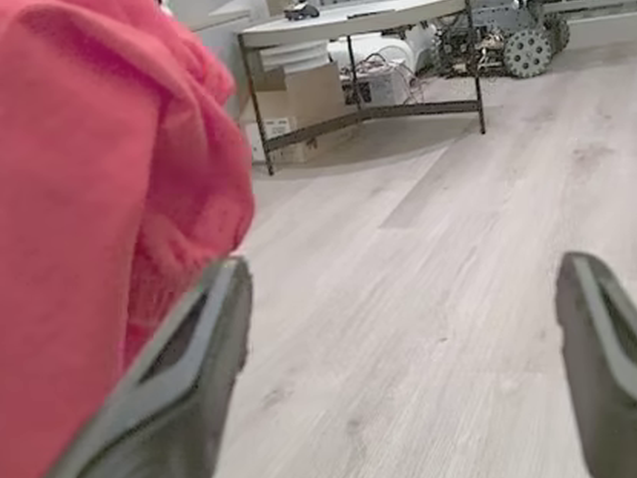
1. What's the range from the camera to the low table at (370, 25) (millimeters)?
It's about 2158 millimeters away.
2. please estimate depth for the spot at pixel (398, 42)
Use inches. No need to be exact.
I'd say 132 inches.
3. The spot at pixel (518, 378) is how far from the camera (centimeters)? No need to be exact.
115 centimeters.
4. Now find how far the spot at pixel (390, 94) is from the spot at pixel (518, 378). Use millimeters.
I'd say 2074 millimeters.
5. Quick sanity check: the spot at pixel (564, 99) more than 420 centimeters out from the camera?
no
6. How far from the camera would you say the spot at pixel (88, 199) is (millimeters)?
202 millimeters or so.
